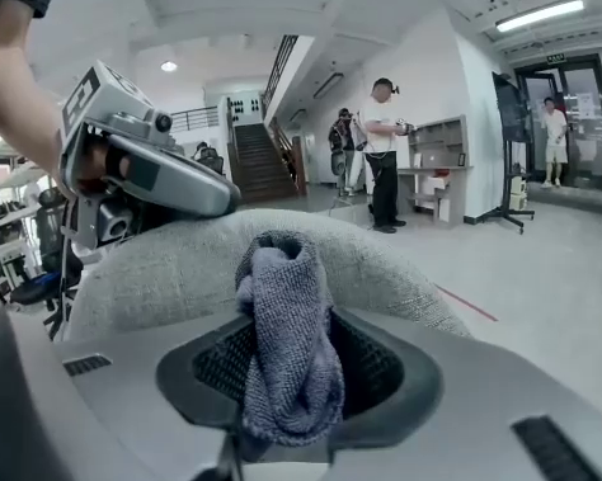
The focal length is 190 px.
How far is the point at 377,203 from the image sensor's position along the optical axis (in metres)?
2.368

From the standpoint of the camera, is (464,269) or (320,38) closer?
(464,269)

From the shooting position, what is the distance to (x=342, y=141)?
322.0 centimetres

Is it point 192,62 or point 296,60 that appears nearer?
point 296,60

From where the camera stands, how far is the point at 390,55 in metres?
2.133

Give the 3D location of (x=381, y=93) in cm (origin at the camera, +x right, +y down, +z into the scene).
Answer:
(91.9, -162.0, 168.6)

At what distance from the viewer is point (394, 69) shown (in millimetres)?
2202

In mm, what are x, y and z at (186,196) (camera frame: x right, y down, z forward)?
(-69, -25, 103)

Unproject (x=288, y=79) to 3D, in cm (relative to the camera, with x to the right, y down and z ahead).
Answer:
(-24.8, -325.8, 310.8)

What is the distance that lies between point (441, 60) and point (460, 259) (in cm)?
250.0

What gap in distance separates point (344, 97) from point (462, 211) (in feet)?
11.397

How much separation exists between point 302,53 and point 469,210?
3421 mm

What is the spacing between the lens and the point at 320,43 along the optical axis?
1918 mm

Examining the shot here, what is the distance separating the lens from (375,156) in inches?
80.96

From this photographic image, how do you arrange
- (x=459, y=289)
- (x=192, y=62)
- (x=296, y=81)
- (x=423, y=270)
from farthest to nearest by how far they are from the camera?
(x=192, y=62) → (x=296, y=81) → (x=423, y=270) → (x=459, y=289)

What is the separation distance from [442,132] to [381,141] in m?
0.944

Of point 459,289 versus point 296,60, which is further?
point 296,60

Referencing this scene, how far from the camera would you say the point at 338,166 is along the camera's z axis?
11.507 feet

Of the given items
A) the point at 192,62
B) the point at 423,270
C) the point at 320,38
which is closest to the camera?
the point at 423,270

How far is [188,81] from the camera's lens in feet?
18.979

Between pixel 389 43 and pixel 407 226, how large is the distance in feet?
9.439

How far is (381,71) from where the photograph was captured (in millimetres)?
2444

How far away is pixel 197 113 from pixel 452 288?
957.2 cm
